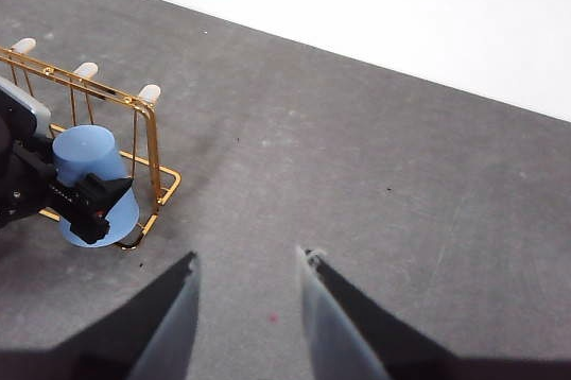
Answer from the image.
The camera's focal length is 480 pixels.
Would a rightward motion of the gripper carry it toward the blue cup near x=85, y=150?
Nope

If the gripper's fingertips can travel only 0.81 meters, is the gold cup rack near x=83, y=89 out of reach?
Nope

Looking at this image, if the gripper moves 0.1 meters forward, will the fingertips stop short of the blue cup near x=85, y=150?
Yep

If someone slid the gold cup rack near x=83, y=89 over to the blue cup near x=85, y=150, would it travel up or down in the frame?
Down

